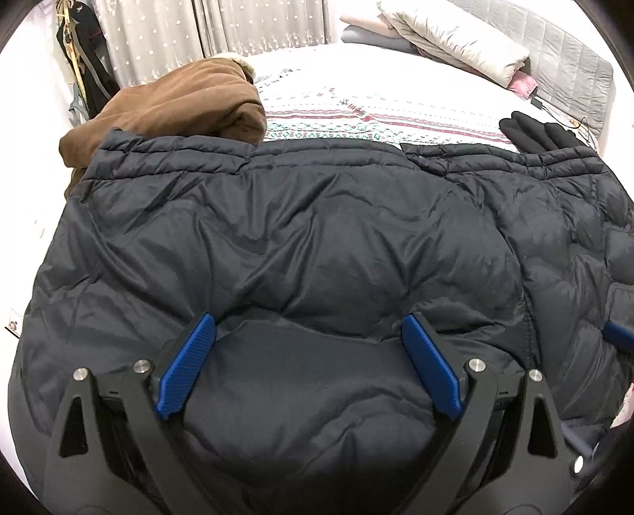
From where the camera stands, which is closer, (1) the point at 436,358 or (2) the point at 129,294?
(1) the point at 436,358

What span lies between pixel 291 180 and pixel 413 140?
0.990ft

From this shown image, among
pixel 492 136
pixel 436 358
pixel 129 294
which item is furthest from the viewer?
pixel 492 136

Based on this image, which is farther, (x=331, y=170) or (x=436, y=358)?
(x=331, y=170)

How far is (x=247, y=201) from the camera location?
0.132 m

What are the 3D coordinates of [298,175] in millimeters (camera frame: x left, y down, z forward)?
(6, -46, 139)

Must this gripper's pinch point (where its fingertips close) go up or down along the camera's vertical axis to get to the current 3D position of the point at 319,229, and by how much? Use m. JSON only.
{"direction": "up", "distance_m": 0.047}

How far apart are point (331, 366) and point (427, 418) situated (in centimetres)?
4.6

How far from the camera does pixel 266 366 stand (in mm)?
96

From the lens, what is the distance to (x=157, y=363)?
0.068 m

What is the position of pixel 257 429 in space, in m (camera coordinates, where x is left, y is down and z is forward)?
(0.019, 0.064, 0.071)

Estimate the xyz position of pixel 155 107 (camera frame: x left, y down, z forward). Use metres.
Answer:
(0.181, -0.172, 0.207)

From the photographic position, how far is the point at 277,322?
0.377 ft

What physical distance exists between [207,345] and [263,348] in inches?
1.03

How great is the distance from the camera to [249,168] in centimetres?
14.3

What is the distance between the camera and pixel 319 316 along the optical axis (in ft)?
0.373

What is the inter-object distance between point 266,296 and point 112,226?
0.352ft

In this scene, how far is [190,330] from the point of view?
0.090 m

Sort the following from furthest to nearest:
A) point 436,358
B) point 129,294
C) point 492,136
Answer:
point 492,136 > point 129,294 > point 436,358

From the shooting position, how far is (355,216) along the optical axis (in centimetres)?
12.8

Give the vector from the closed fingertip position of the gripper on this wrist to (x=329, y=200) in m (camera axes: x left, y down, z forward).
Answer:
(-0.011, -0.065, 0.004)

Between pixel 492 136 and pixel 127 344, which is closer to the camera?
pixel 127 344

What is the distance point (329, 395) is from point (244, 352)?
0.141ft

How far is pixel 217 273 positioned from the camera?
0.373 feet

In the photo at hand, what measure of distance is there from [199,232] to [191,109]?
19.4 cm

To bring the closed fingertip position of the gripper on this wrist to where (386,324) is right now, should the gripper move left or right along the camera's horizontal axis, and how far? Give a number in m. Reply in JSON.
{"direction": "right", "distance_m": 0.038}

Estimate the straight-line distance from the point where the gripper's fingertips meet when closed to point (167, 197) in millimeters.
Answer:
113
